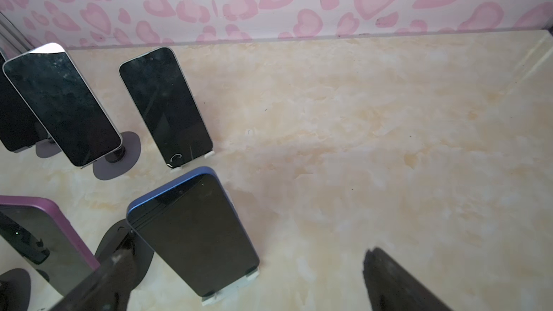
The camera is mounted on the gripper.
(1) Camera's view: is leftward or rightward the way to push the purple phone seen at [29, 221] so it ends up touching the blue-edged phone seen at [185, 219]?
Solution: rightward
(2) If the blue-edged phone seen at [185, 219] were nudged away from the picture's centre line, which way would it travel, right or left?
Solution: left
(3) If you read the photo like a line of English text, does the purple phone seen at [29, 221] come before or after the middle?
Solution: before
